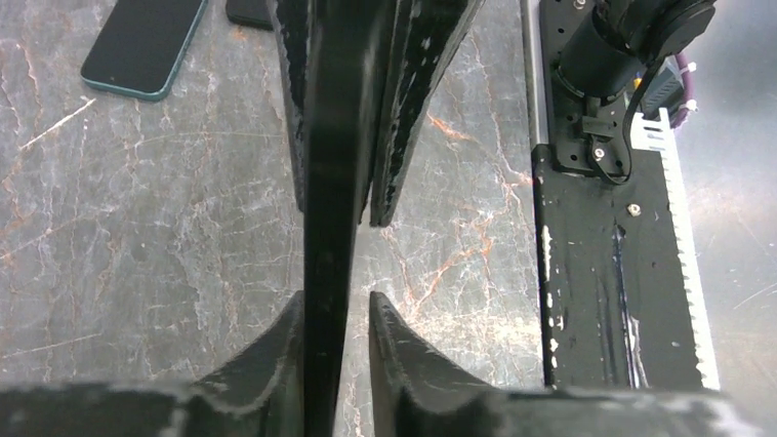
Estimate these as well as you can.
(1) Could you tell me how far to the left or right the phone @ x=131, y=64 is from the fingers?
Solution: Something like 178 mm to the left.
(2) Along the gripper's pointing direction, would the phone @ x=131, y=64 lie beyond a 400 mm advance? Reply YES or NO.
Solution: NO
